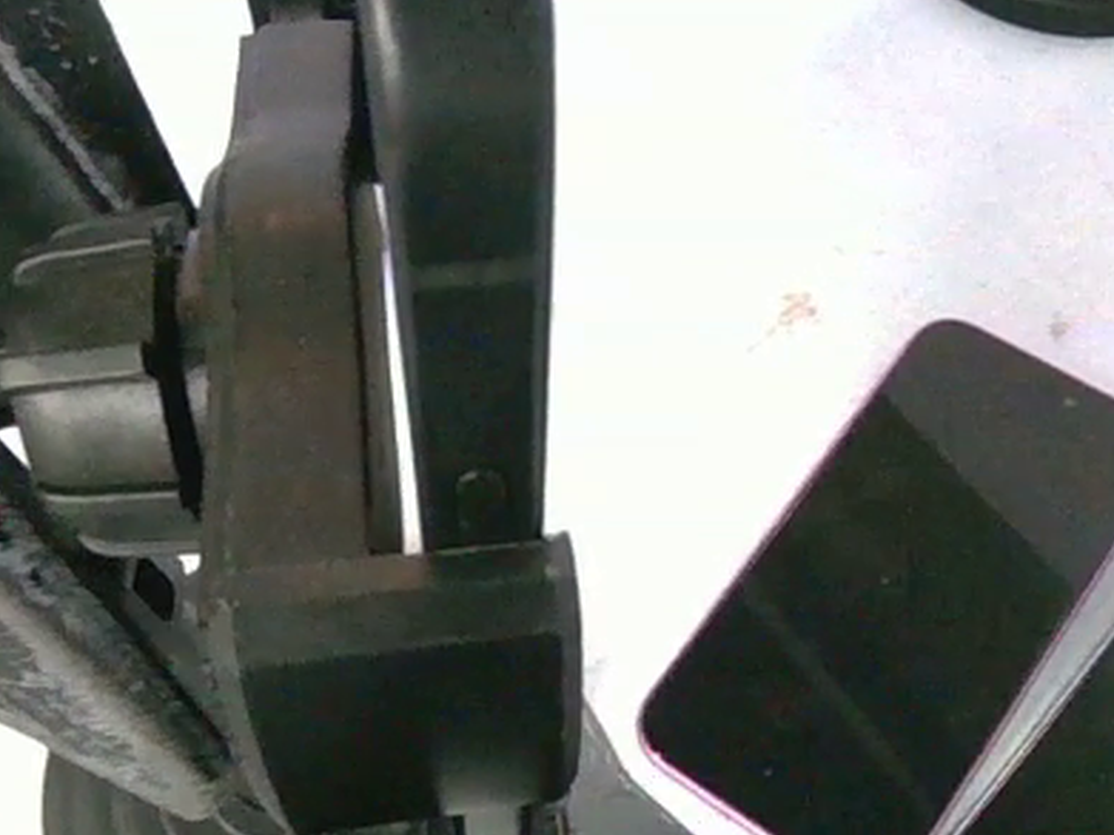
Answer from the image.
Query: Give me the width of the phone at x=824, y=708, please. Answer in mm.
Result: I'd put it at 68 mm.
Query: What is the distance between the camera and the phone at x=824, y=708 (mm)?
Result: 287 mm or so.
